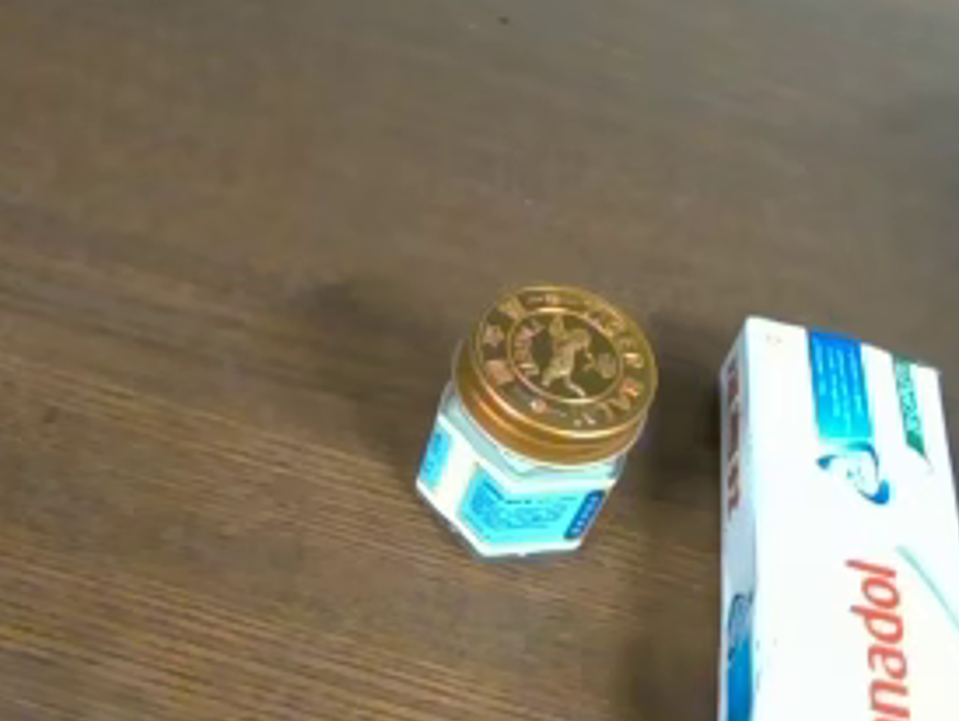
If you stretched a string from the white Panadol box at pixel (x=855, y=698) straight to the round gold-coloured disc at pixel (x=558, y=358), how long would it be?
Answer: roughly 8.6 cm
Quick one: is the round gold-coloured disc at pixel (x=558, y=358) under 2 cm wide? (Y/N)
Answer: N
